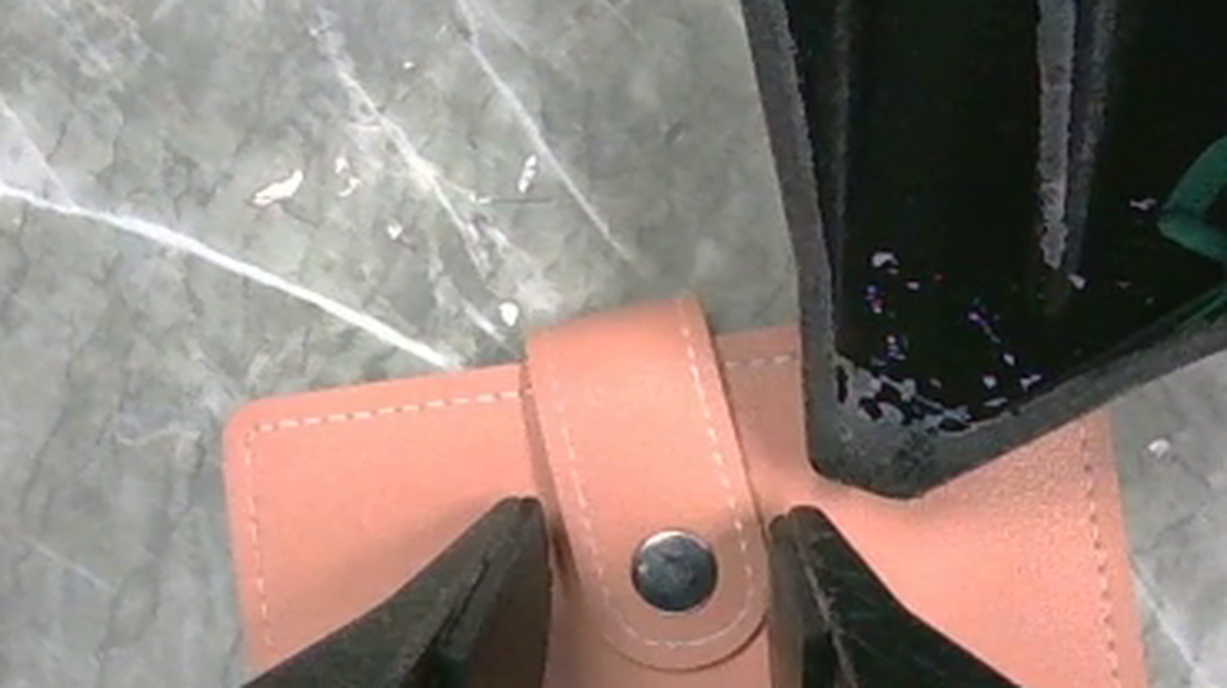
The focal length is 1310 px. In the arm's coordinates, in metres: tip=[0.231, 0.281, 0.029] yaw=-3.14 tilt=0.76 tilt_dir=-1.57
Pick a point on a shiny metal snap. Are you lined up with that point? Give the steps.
Shiny metal snap: pixel (676, 566)
Spot straight below the gripper: (680, 512)
Error right in the picture ≈ 0.000 m
Error up in the picture ≈ -0.006 m
Picture right, in the arm's axes = (cos(yaw), sin(yaw)) = (cos(-3.14), sin(-3.14)) = (-1.000, -0.002)
Picture up, in the arm's axes = (-sin(yaw), cos(yaw)) = (0.002, -1.000)
Move = error right * picture right + error up * picture up = 0.000 * (-1.000, -0.002) + (-0.006) * (0.002, -1.000) = (0.000, 0.006) m
New position = tip + move = (0.231, 0.281) + (0.000, 0.006) = (0.231, 0.287) m
Length of the move = sqrt(0.000^2 + 0.006^2) = 0.006 m
Lined up (within 0.02 m)? 0.006 < 0.02, so yes
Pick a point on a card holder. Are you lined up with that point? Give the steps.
Card holder: pixel (982, 613)
Spot straight below the gripper: (680, 512)
Error right in the picture ≈ 0.035 m
Error up in the picture ≈ -0.012 m
Picture right, in the arm's axes = (cos(yaw), sin(yaw)) = (cos(-3.14), sin(-3.14)) = (-1.000, -0.002)
Picture up, in the arm's axes = (-sin(yaw), cos(yaw)) = (0.002, -1.000)
Move = error right * picture right + error up * picture up = 0.035 * (-1.000, -0.002) + (-0.012) * (0.002, -1.000) = (-0.035, 0.012) m
New position = tip + move = (0.231, 0.281) + (-0.035, 0.012) = (0.196, 0.293) m
Length of the move = sqrt((-0.035)^2 + 0.012^2) = 0.037 m
Lined up (within 0.02 m)? 0.037 >= 0.02, so no
